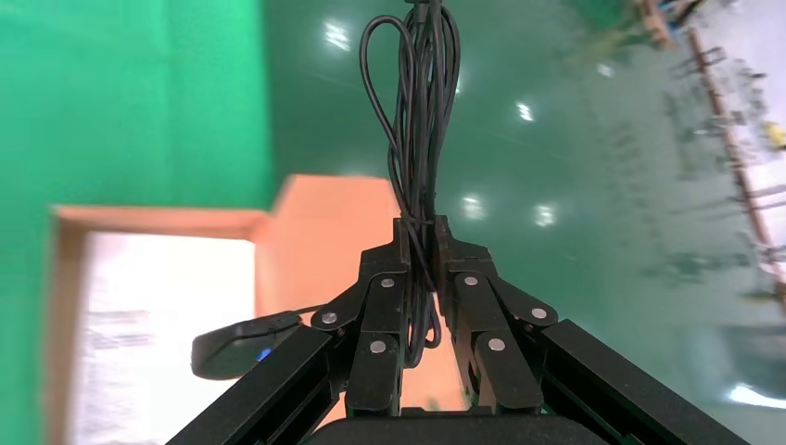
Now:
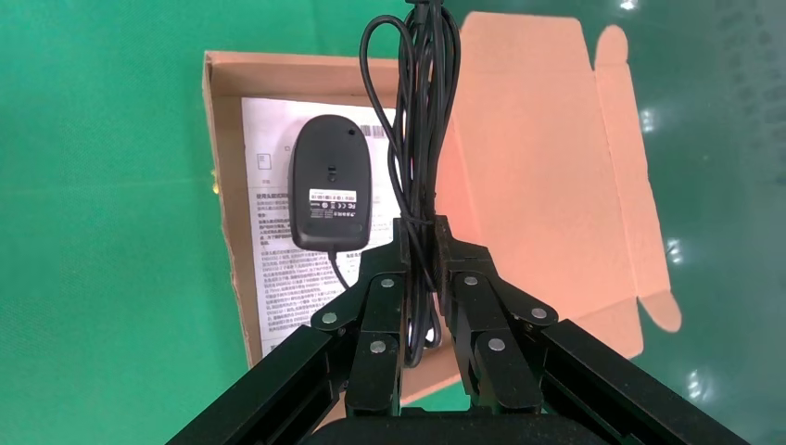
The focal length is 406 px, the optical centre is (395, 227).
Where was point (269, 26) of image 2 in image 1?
[126, 178]
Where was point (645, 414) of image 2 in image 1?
on the gripper
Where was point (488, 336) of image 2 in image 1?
on the gripper
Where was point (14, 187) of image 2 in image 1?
out of view
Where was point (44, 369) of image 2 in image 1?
out of view
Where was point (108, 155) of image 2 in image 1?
out of view
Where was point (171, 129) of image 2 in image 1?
[15, 263]
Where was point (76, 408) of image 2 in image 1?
out of view
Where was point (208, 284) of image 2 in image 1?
[23, 398]
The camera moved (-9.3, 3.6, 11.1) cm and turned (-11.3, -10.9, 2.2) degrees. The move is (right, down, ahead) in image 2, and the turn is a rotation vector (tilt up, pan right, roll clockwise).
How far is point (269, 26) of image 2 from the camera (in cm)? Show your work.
Same point in image 1: (126, 178)
Lens distortion: small
With the camera's turn undone = (126, 178) rotated by (11.3, 10.9, -2.2) degrees = (215, 111)
Parallax in y = 111 - 26 = 85 px
Pixels from centre = 111 - 227 = -116 px
Depth = (focal length · move down - pixels from centre · move ahead) / parallax = (406 · 3.6 - (-116) · 11.1) / 85 = (1461.6 - (-1287.6)) / 85 = 2749.2 / 85 = 32.3 cm
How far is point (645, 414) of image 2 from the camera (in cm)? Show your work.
Same point in image 1: it moves with the camera, so can't triangulate
Depth ≈ 7.2 cm
